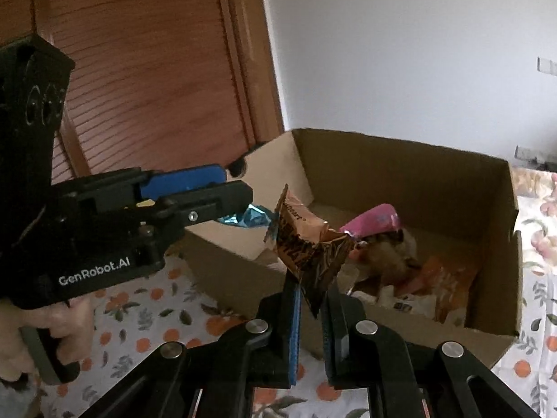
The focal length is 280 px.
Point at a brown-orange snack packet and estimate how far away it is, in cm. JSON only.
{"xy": [311, 250], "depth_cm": 10.6}
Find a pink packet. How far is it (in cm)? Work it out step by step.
Location: (379, 219)
Opposite edges: (340, 228), (397, 215)
Apparent span = √((397 - 340)² + (228 - 215)²) = 58 px
Real span ≈ 6.6 cm
Distance = focal length · real span / apparent span = 280 · 6.6 / 58 = 31.9 cm
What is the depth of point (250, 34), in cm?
167.0
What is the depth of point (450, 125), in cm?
162.1
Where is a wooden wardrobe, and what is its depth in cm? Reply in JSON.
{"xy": [156, 87], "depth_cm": 72.2}
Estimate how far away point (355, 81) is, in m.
1.792
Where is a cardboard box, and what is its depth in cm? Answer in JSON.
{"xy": [455, 199], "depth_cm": 31.6}
